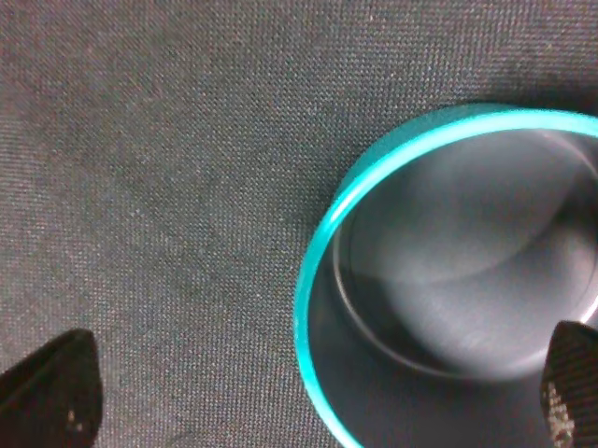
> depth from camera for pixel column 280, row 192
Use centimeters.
20.6 centimeters
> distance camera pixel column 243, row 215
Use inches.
8.3 inches
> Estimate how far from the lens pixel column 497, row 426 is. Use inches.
8.2 inches
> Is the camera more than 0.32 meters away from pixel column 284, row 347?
no
